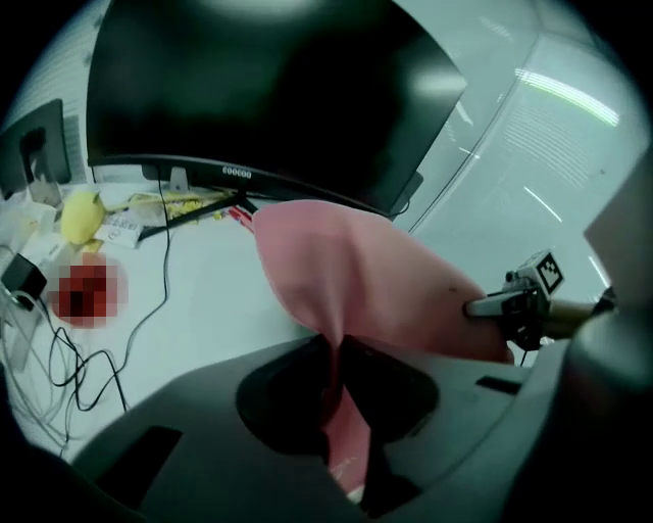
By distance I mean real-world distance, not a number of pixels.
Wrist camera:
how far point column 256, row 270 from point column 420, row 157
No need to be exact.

Around 37 cm.

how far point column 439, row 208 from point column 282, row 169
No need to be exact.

Around 74 cm.

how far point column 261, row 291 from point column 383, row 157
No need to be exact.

Around 30 cm.

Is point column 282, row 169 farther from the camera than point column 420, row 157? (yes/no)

No.

